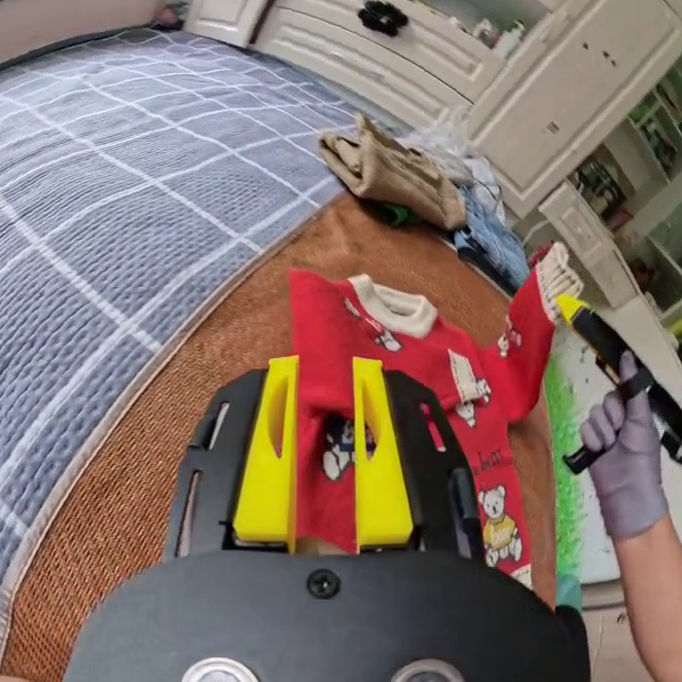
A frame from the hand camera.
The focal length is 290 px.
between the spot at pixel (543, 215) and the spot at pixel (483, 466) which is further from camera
spot at pixel (543, 215)
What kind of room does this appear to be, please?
It looks like a bedroom.
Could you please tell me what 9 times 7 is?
It is 63.
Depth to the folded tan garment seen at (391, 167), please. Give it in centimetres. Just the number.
97.2
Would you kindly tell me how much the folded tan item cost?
I'm sorry, but the photo can't tell me what it cost.
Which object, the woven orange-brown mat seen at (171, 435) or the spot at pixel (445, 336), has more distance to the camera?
spot at pixel (445, 336)
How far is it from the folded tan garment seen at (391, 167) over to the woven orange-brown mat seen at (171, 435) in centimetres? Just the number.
108.4
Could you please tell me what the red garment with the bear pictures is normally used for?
It is normally worn on the upper body to keep warm.
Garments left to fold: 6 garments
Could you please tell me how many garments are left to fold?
6 garments
